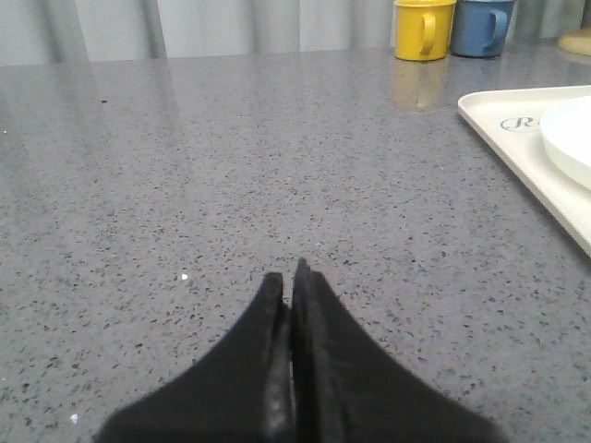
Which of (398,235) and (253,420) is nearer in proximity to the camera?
(253,420)

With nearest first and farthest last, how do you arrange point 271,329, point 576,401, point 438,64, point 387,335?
point 271,329 < point 576,401 < point 387,335 < point 438,64

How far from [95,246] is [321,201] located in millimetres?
133

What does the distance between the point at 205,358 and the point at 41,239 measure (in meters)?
0.23

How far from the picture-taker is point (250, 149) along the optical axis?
14.15 inches

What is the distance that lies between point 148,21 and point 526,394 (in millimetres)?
668

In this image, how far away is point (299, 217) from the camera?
0.879 feet

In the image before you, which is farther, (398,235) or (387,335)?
(398,235)

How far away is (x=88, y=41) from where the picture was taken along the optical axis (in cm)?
65.9

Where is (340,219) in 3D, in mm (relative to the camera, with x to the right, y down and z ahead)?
(26, 11, 264)

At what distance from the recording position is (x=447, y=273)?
21.6cm

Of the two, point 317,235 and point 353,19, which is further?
point 353,19

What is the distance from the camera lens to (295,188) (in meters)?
0.30

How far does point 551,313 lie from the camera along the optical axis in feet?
0.63

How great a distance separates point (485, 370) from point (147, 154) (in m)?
0.29

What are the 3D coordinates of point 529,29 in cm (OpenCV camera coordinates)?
(34.4, -25.2, 67.4)

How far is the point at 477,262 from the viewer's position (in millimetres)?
223

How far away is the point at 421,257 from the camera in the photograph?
8.97 inches

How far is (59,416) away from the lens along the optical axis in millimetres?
160

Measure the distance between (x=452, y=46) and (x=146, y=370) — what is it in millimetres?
561

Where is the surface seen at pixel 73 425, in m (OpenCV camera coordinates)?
(-0.077, 0.077, 0.157)

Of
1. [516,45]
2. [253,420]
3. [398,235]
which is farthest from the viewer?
[516,45]

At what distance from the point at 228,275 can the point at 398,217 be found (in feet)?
0.34
